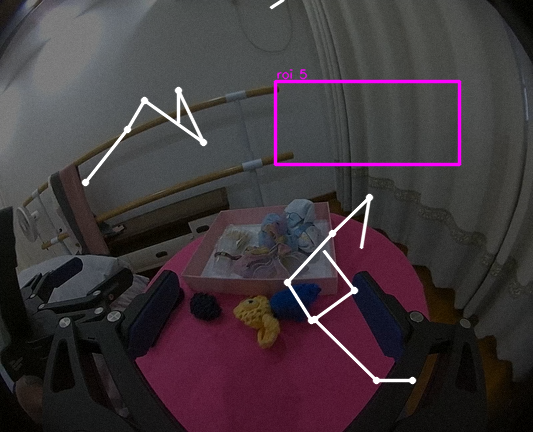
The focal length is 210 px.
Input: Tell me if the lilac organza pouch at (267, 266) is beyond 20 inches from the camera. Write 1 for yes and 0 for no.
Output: 0
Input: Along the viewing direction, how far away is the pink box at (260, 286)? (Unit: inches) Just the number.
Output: 12.9
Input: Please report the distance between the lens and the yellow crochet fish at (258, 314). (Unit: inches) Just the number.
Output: 10.8
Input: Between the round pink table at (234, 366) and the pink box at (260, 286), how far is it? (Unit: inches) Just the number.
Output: 5.6
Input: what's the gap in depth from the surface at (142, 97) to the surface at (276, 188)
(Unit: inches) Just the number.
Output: 25.1
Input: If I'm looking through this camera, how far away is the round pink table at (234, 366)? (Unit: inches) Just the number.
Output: 9.3
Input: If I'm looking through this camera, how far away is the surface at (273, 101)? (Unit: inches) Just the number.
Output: 55.2
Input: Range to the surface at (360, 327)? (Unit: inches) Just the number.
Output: 9.7
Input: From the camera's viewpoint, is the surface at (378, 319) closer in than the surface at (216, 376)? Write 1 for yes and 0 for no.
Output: 1
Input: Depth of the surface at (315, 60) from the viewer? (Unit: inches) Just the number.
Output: 50.5
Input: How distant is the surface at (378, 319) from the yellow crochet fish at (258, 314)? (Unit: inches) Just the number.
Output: 9.0
